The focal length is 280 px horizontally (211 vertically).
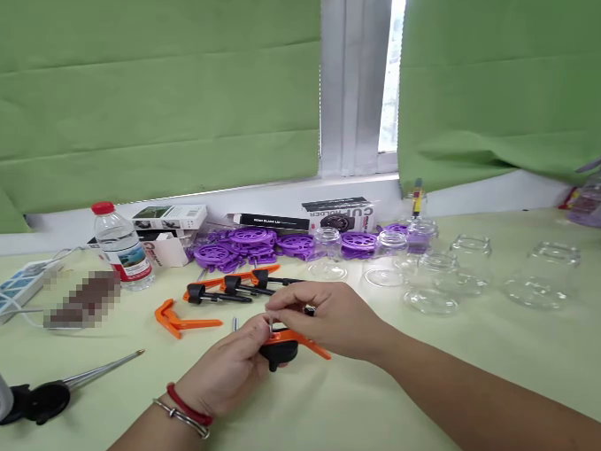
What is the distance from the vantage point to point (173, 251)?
21.44 inches

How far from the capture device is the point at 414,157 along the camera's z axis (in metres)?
0.680

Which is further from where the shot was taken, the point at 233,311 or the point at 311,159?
the point at 311,159

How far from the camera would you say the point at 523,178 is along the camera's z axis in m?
0.748

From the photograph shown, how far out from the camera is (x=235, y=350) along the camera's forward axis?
0.273 m

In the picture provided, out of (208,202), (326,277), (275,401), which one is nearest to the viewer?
(275,401)

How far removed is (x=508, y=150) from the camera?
710mm

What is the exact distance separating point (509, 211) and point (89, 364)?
0.965 m

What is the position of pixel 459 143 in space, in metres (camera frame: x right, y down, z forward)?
(0.344, -0.243, 0.687)

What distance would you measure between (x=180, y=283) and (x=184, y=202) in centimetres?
24.7

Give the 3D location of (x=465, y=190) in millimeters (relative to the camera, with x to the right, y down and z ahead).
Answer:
(365, -108, 712)

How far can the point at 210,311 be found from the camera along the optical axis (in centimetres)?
43.5

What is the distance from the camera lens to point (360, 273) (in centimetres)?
53.4

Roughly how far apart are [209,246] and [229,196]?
16.2 cm

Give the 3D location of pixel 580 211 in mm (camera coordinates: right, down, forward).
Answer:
(606, -42, 738)

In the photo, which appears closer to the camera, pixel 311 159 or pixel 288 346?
pixel 288 346

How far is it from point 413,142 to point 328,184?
0.217 meters

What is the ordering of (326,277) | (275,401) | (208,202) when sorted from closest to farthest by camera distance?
(275,401) → (326,277) → (208,202)

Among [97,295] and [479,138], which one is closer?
[97,295]

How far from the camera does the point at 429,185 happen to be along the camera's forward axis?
686 millimetres

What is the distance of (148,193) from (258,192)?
260 millimetres

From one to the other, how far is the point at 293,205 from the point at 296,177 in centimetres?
10.1

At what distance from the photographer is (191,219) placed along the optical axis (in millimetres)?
557
